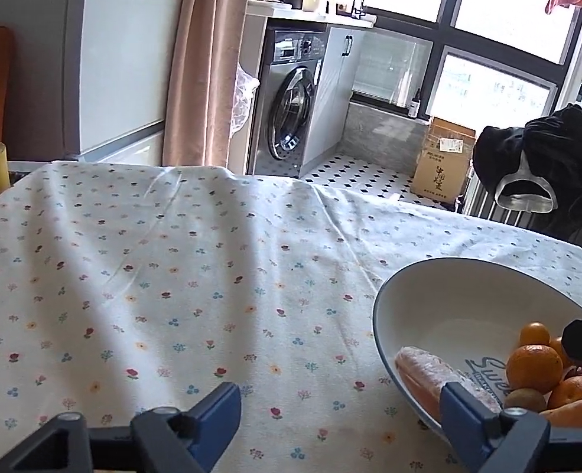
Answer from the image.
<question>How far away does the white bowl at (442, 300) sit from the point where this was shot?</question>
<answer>It's roughly 11.8 in from the lens.</answer>
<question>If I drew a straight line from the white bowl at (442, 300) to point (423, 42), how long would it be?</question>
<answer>Best guess: 100.3 in.</answer>
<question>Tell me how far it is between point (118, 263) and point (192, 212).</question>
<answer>approx 4.0 in</answer>
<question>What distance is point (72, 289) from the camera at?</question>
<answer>Its depth is about 10.4 in.</answer>
